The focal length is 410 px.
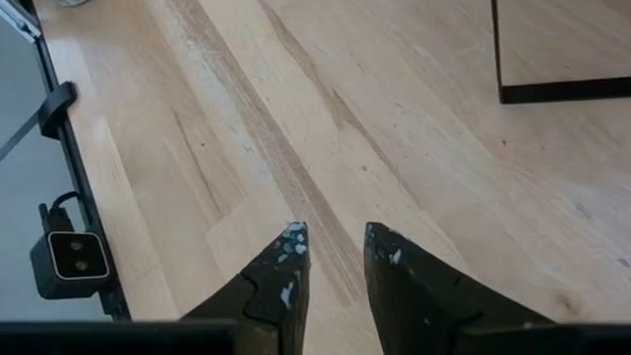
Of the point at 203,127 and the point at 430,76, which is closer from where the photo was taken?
the point at 430,76

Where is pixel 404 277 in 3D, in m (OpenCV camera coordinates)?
(0.016, 0.018, 0.076)

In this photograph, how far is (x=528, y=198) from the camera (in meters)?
0.22

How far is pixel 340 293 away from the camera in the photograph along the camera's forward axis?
252mm

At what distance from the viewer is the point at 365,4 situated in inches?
11.31

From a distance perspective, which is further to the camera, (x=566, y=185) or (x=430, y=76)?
(x=430, y=76)

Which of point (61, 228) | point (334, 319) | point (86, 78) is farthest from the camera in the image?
point (86, 78)

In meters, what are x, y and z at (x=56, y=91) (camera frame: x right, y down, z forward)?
(-0.280, -0.093, 0.419)

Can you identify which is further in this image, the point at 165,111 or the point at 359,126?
the point at 165,111

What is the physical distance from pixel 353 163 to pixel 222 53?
15.6cm

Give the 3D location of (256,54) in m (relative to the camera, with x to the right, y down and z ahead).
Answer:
(-0.047, -0.098, 0.321)

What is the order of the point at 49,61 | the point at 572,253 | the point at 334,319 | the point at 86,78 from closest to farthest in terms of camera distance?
the point at 572,253
the point at 334,319
the point at 86,78
the point at 49,61

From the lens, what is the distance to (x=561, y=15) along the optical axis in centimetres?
23.2

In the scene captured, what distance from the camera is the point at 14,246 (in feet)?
5.90

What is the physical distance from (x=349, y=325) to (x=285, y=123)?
0.14 meters

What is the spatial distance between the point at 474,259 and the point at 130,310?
10.24 inches

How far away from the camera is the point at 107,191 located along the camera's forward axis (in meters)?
0.36

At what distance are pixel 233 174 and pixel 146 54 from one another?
170mm

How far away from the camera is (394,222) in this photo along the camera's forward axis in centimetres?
24.7

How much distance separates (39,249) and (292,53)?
0.24m

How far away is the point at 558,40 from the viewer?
0.754ft

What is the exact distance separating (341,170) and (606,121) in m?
0.14

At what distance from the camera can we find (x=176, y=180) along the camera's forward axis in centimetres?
32.8
